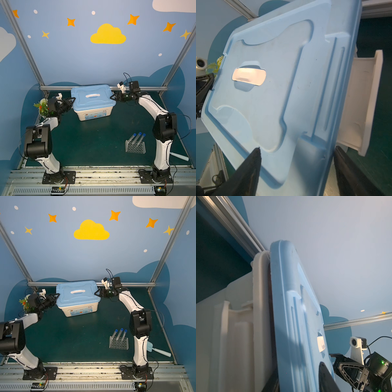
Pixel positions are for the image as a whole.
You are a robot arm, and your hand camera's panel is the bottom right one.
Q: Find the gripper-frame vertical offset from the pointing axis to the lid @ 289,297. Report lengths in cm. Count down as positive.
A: -5.3
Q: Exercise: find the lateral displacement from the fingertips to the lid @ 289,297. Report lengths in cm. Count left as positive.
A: 0.7
